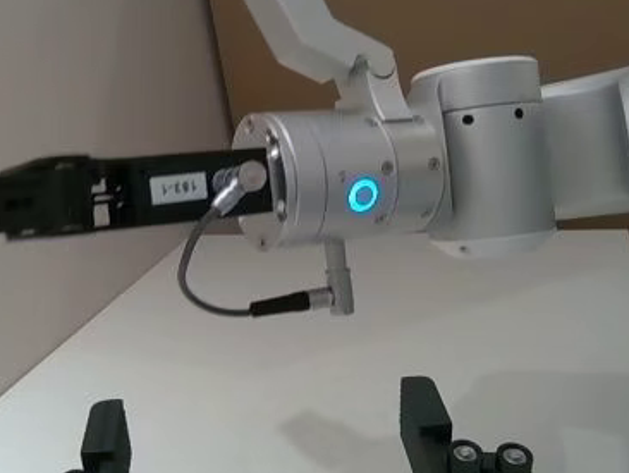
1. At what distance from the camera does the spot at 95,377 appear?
23.2 inches
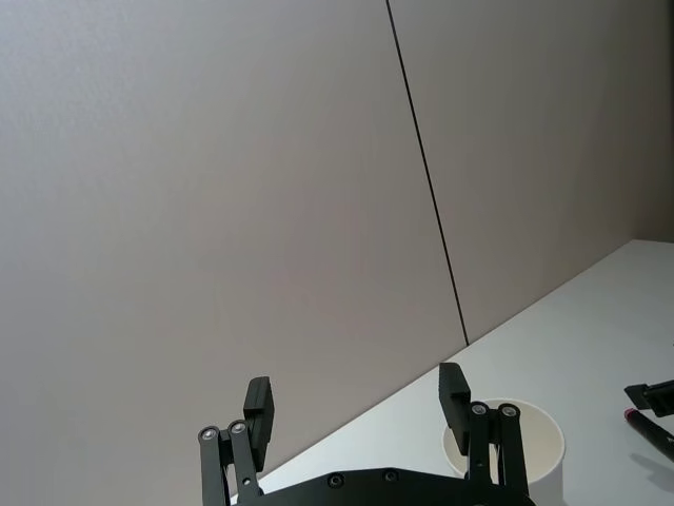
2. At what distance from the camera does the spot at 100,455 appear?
16.4 inches
